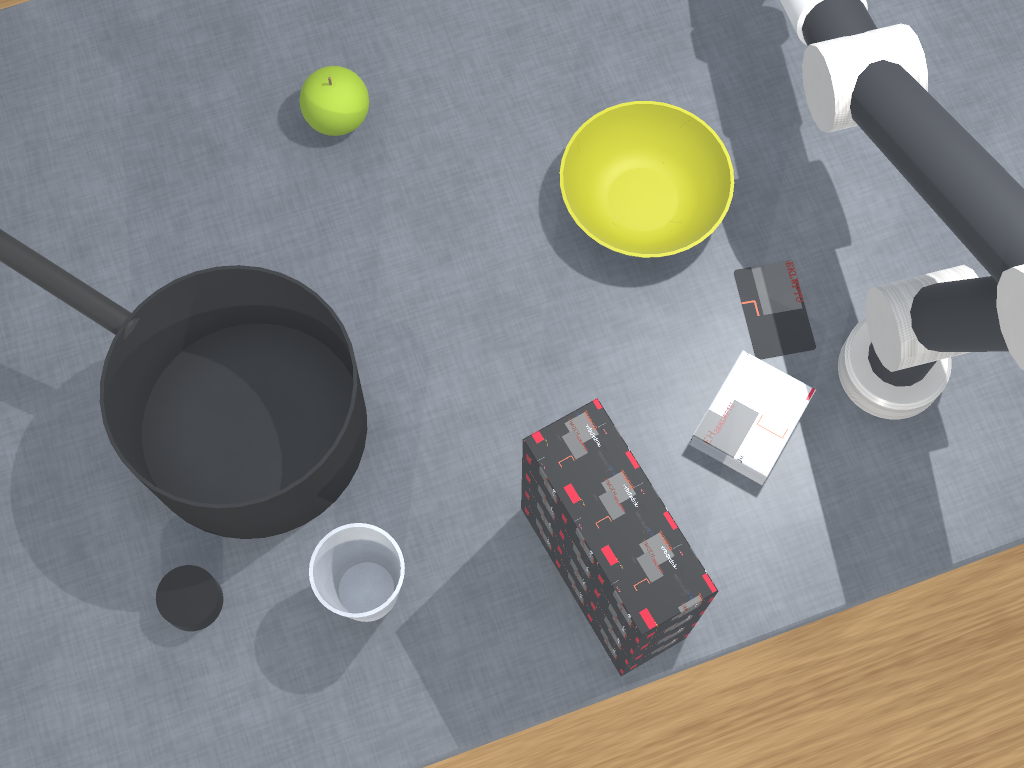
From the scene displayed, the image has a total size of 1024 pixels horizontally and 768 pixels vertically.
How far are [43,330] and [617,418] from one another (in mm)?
505

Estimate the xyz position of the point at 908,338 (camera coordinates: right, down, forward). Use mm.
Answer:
(301, -35, 1105)

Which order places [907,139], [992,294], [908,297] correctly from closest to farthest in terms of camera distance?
[992,294] → [907,139] → [908,297]

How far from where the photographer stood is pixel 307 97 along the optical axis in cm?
128.8

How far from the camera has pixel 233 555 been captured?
3.946 feet

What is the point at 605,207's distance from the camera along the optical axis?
1302 mm

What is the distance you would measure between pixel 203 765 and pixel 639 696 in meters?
1.03

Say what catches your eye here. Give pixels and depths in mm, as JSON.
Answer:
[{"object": "bowl", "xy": [646, 179], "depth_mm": 1312}, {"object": "cup", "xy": [357, 571], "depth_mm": 1194}]

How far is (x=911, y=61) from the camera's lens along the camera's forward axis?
1093 mm

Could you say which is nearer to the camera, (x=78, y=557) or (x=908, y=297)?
(x=908, y=297)

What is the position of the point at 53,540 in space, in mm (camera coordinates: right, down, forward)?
(-380, 130, 1207)

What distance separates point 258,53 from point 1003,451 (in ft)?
2.49

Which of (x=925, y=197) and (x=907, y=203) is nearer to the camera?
(x=925, y=197)

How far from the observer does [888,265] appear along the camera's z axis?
4.227 feet

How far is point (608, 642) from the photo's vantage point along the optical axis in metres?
1.14

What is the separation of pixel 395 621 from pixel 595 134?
1.517 ft

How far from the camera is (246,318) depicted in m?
1.25

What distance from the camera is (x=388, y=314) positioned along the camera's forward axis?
127.3cm
